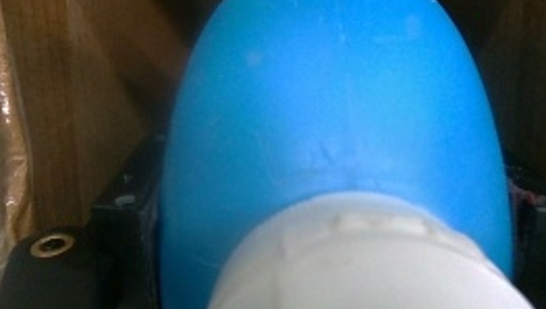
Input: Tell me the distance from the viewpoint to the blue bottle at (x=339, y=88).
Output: ~6.9 centimetres
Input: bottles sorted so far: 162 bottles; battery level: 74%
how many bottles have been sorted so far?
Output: 162 bottles
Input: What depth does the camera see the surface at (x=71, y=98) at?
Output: ~7.5 centimetres
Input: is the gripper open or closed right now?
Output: it's open, with its dark jaws spread wide apart.
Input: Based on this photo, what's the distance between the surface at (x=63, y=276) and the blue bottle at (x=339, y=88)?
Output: ~4.8 centimetres
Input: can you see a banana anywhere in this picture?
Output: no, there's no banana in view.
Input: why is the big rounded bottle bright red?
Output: it isn't red, the big rounded bottle is blue.
